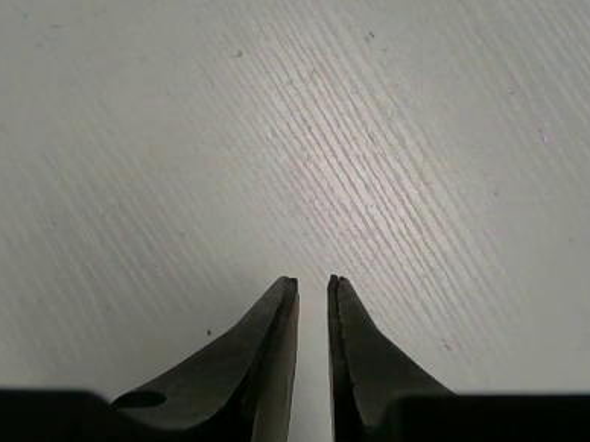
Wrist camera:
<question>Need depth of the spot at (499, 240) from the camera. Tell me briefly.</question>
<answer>Looking through the camera, the spot at (499, 240) is about 23.8 centimeters away.</answer>
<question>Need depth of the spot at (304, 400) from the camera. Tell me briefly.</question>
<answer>Looking through the camera, the spot at (304, 400) is about 23.1 centimeters away.</answer>
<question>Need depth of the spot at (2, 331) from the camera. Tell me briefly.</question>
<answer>Looking through the camera, the spot at (2, 331) is about 22.9 centimeters away.</answer>
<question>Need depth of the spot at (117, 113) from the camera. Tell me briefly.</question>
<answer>Looking through the camera, the spot at (117, 113) is about 23.6 centimeters away.</answer>
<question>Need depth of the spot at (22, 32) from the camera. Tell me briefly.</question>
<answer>Looking through the camera, the spot at (22, 32) is about 23.7 centimeters away.</answer>
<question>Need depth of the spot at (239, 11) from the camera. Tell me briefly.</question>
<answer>Looking through the camera, the spot at (239, 11) is about 24.0 centimeters away.</answer>
